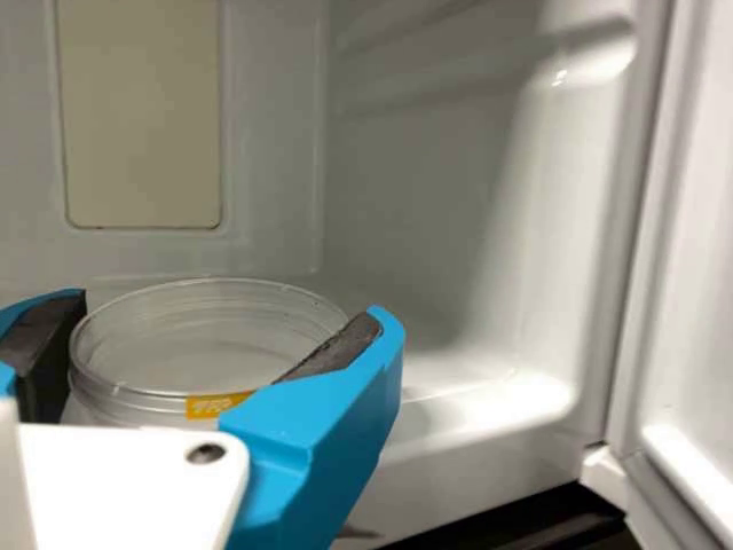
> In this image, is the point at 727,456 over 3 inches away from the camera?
yes
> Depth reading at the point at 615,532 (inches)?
approx. 8.0 inches
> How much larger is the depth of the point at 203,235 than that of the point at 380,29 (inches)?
approx. 2.6 inches
